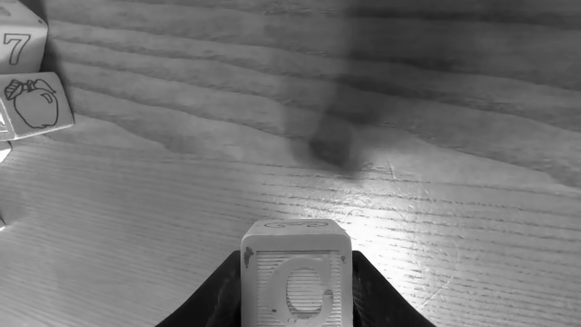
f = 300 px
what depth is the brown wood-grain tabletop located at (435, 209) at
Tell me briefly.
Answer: Close to 12.7 cm.
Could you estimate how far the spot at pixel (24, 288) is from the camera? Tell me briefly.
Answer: Roughly 25.1 cm.
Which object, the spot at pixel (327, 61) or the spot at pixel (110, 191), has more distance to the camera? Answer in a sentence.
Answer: The spot at pixel (110, 191), it's more distant.
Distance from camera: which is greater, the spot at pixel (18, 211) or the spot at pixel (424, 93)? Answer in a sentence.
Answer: I think the spot at pixel (18, 211).
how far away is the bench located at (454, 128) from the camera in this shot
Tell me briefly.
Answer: Roughly 11.3 cm.
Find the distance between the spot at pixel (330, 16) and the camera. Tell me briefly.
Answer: Approximately 11.2 cm.
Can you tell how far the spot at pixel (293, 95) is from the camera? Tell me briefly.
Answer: Looks like 12.7 cm.
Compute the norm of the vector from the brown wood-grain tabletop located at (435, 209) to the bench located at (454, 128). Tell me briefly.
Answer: About 3.6 cm, straight-line.
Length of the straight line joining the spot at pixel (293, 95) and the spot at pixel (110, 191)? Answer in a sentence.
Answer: My estimate is 13.2 cm.
